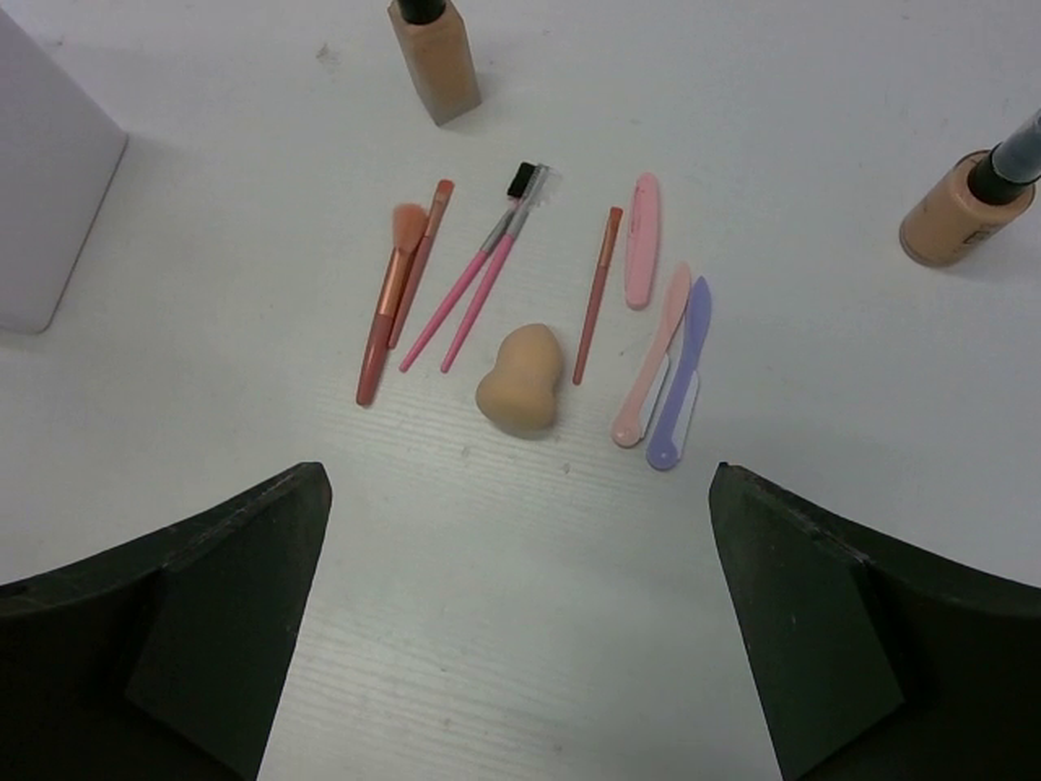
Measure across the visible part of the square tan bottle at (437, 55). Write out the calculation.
Physical size ≈ 3.3 cm
Edges: (408, 65), (467, 45)
Size in the image = sqrt((467 - 408)^2 + (65 - 45)^2) = 62 px
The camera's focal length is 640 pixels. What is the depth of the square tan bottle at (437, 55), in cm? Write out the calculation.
Distance = focal length * physical size / size in the image = 640 * 3.3 / 62 = 34.1 cm
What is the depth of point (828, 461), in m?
0.313
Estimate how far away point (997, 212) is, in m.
0.283
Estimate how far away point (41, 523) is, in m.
0.347
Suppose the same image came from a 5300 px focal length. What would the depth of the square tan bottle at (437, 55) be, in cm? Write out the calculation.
Distance = focal length * physical size / size in the image = 5300 * 3.3 / 62 = 282.1 cm
